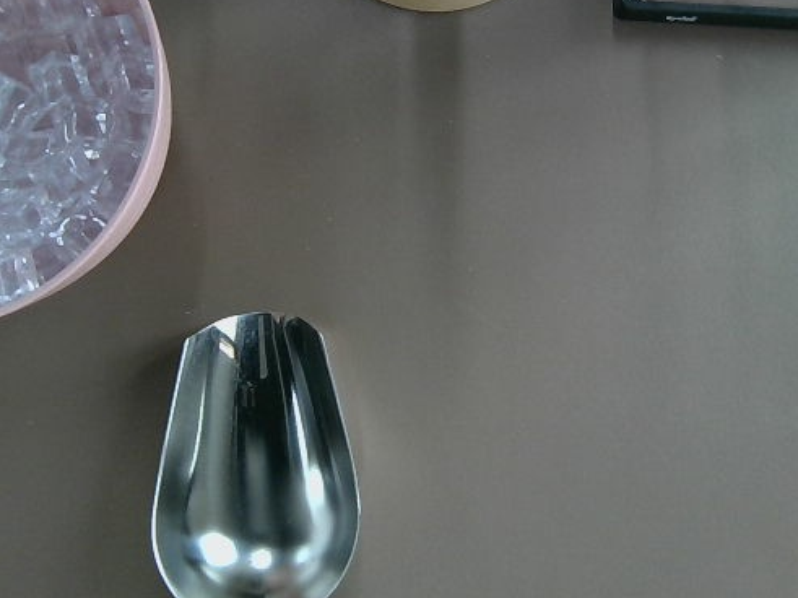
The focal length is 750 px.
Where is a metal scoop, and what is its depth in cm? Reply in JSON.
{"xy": [255, 499], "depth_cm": 36.1}
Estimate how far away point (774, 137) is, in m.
0.401
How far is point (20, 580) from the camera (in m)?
0.386
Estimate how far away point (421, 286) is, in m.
0.396
